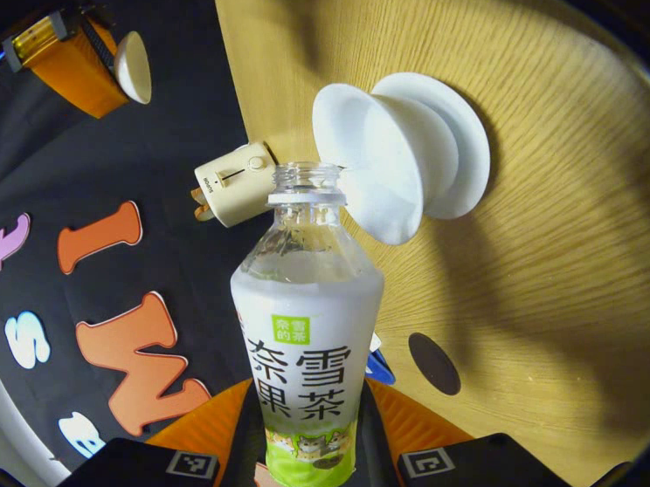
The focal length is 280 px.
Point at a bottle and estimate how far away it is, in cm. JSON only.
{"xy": [307, 279], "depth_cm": 8.5}
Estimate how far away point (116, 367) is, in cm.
55.4
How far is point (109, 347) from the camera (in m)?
0.566
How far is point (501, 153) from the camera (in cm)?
8.4
